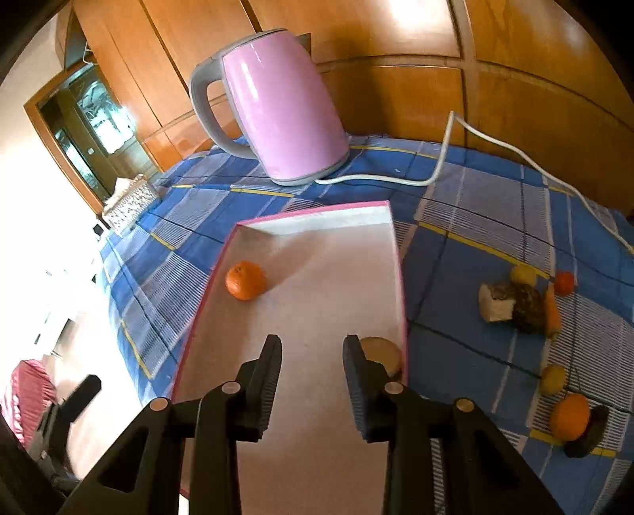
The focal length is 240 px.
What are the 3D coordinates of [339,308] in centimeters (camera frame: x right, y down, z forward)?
(2.4, 2.8, 21.1)

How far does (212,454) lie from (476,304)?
0.217 m

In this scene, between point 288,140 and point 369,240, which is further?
point 288,140

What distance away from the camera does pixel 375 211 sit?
0.239 m

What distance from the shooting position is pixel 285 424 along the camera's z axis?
0.163 meters

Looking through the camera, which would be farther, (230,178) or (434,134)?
(230,178)

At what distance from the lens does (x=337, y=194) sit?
1.027ft

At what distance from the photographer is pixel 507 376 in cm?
13.5

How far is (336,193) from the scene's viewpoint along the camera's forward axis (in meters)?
0.315

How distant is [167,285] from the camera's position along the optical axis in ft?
1.055

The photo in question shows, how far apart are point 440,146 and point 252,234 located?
0.327m

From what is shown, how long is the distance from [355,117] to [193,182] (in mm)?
436

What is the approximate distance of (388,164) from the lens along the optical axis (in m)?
0.325

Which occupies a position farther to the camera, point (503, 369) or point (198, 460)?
point (503, 369)

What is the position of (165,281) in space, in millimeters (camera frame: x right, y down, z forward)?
(-227, 8, 331)

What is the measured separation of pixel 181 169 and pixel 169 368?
731 mm

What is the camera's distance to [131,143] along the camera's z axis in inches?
112.00

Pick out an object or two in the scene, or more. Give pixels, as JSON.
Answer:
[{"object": "loose fruits", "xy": [523, 301]}]
